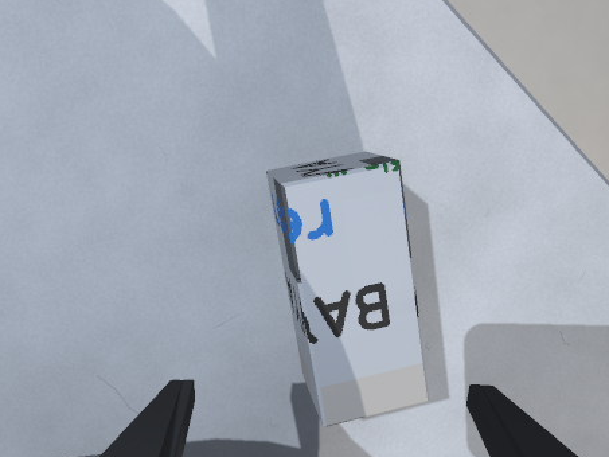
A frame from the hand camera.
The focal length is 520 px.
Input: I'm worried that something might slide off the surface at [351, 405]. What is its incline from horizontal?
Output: around 0 deg
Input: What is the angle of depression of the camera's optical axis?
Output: around 72 deg
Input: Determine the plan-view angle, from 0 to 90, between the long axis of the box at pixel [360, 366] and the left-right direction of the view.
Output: around 81 deg
